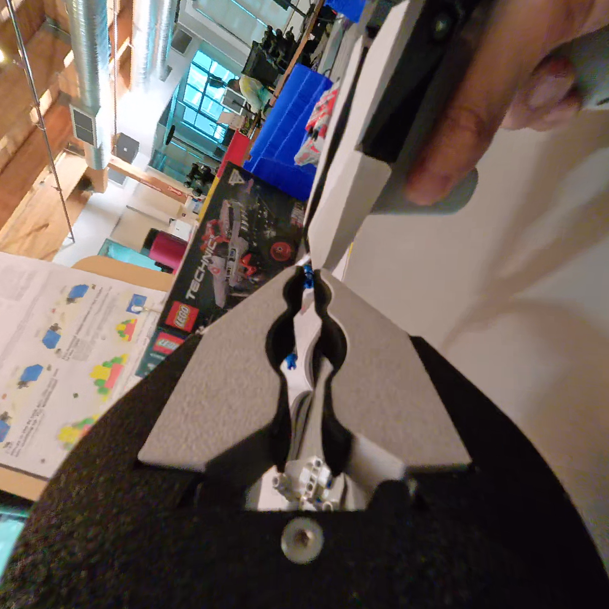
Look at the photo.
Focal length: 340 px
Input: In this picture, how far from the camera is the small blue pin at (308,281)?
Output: approx. 5.3 inches
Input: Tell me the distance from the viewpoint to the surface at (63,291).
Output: approx. 21.0 inches
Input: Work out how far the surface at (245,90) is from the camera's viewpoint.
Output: approx. 155.4 inches
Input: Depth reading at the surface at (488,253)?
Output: approx. 7.4 inches
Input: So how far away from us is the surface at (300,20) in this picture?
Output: approx. 149.1 inches
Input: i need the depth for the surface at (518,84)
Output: approx. 4.1 inches
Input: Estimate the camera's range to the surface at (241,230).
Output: approx. 18.5 inches
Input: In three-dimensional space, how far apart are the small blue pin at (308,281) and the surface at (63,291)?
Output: approx. 21.6 inches
